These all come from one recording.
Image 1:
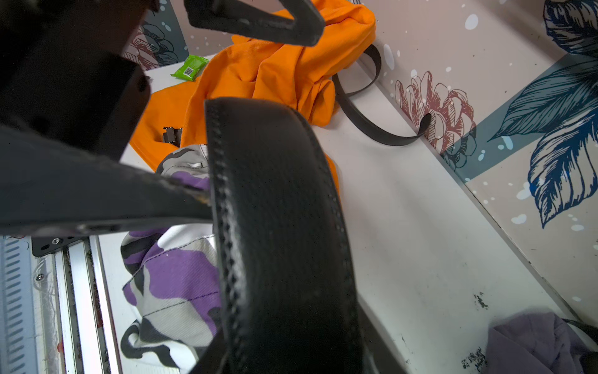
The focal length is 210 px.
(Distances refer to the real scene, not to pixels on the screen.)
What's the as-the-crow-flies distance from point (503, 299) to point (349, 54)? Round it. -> About 54cm, straight-line.
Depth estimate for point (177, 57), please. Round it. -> Somewhere near 59cm.
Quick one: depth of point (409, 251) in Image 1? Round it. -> 42cm, roughly.
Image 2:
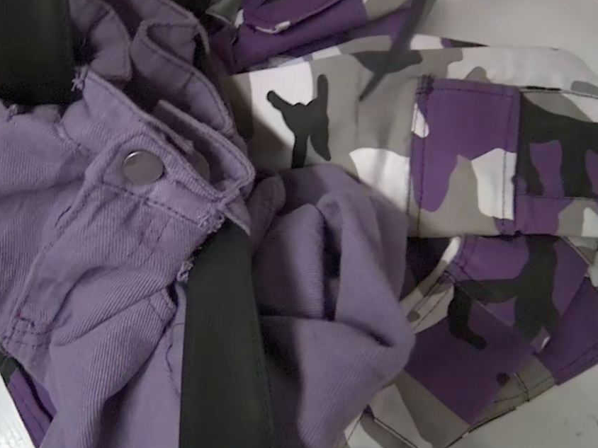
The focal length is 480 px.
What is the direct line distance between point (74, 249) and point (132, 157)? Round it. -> 4cm or so.
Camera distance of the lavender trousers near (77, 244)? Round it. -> 19cm.
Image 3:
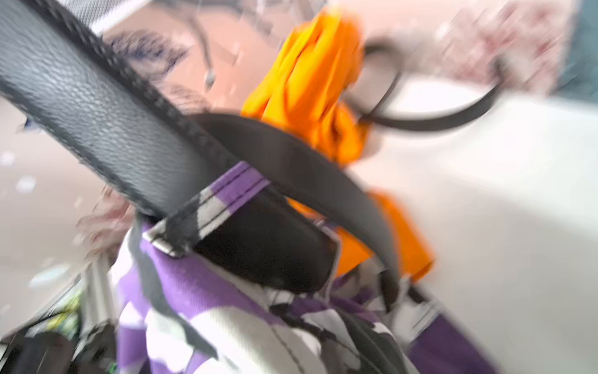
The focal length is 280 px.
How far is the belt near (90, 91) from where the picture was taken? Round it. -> The camera is 9cm from the belt near (90, 91).
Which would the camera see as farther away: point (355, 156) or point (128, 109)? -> My answer is point (355, 156).
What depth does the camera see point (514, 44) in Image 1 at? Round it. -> Somewhere near 37cm.
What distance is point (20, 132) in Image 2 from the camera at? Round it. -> Depth: 19cm.
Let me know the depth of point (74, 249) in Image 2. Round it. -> Somewhere near 19cm.
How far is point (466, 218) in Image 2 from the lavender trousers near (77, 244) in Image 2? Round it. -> Around 23cm.
